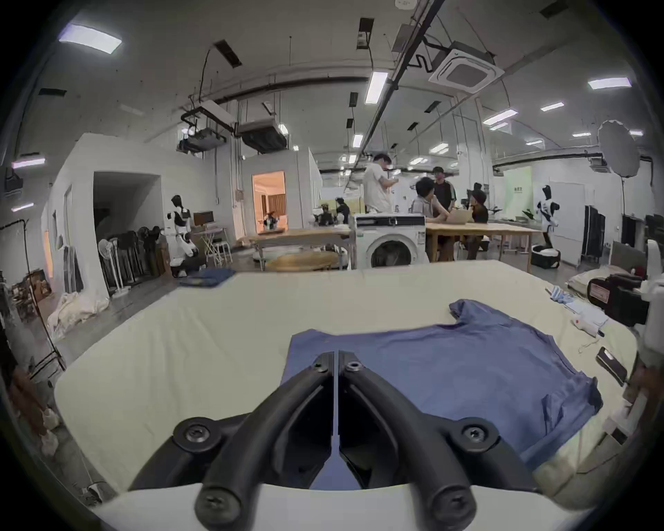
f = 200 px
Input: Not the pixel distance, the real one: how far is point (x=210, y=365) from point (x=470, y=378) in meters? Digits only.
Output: 0.561
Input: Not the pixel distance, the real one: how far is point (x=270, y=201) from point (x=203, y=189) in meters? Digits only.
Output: 2.413
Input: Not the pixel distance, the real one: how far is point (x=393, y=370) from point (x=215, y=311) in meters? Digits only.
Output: 0.604
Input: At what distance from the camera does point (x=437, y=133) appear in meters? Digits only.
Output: 5.967
